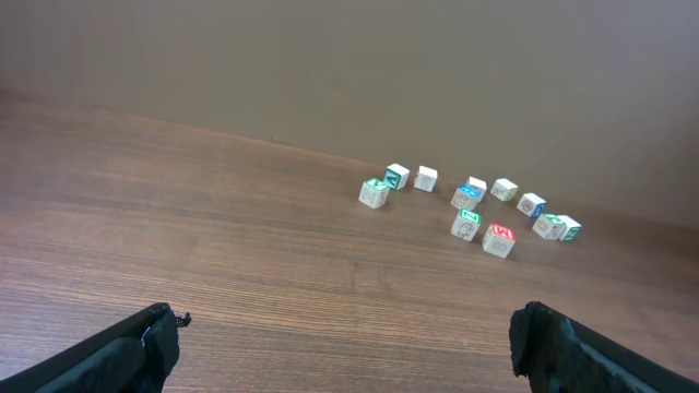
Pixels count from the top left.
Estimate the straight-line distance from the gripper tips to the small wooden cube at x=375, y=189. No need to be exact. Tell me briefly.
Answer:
About 404 millimeters from the small wooden cube at x=375, y=189.
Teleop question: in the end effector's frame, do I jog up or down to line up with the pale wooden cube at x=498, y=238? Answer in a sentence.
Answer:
In the gripper's own frame, the vertical direction toward the pale wooden cube at x=498, y=238 is down.
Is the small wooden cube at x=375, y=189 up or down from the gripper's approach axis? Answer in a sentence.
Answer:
For pointing at the small wooden cube at x=375, y=189, the required vertical shift in the gripper's frame is down.
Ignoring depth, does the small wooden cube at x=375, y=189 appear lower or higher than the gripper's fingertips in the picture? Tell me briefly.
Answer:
In the picture, the small wooden cube at x=375, y=189 appears higher than the gripper's fingertips.
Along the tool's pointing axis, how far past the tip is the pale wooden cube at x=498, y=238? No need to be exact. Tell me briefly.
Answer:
Estimated 326 millimeters.
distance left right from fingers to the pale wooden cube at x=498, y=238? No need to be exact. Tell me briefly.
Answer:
Just about 196 millimeters right.
